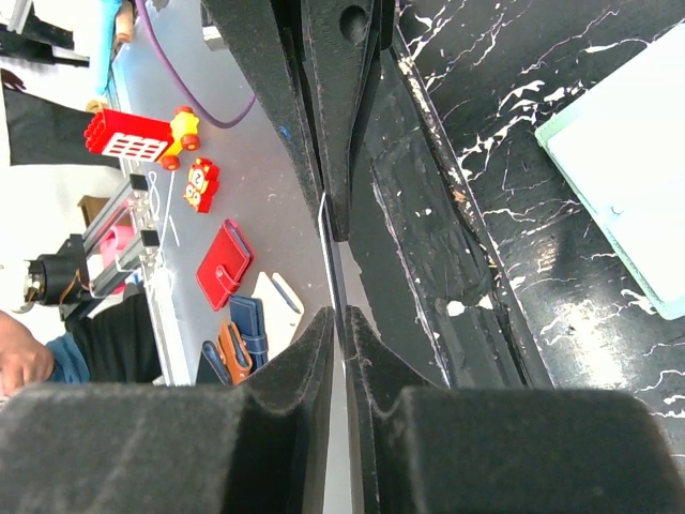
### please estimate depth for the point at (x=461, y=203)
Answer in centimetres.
36.6 cm

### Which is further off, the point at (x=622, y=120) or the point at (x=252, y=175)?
the point at (x=252, y=175)

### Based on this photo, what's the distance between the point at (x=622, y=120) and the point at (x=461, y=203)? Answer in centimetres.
12.9 cm

